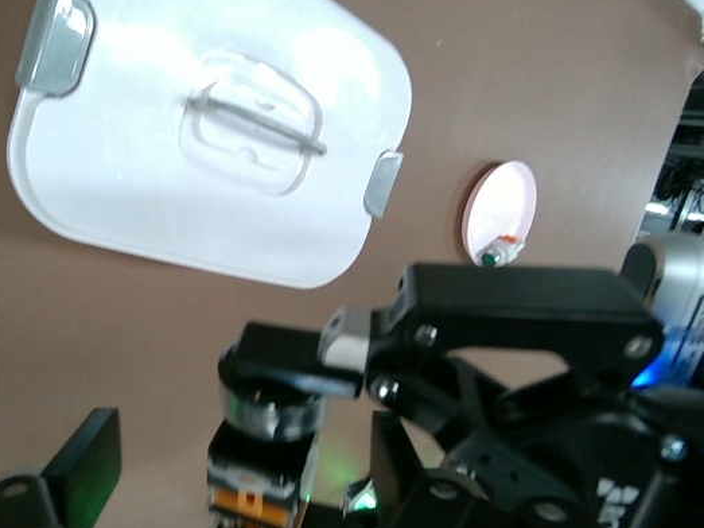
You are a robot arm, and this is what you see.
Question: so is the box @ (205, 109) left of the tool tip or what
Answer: Yes.

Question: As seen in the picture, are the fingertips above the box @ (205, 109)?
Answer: No.

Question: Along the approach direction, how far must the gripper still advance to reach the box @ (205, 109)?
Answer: Approximately 233 mm.

